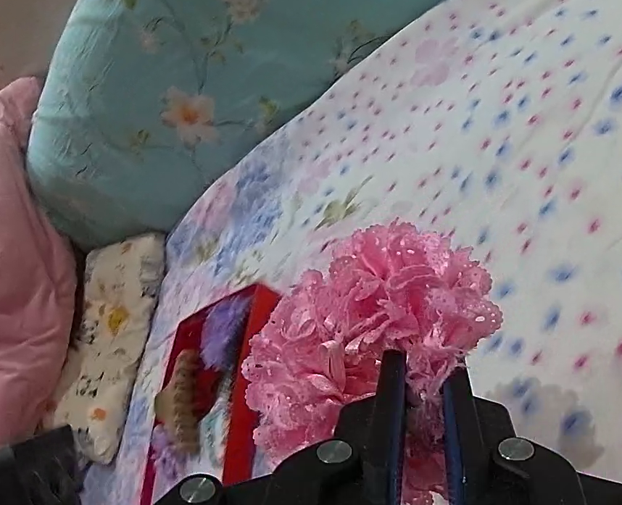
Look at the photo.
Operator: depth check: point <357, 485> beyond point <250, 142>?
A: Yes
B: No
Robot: B: No
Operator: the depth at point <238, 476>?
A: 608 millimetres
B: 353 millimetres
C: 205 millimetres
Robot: B: 353 millimetres
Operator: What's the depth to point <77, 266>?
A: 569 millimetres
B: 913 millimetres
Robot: B: 913 millimetres
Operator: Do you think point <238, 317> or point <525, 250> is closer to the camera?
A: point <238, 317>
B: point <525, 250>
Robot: B: point <525, 250>
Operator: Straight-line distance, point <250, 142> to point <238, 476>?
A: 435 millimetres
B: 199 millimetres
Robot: A: 435 millimetres
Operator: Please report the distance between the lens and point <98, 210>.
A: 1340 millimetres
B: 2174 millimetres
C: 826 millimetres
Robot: C: 826 millimetres
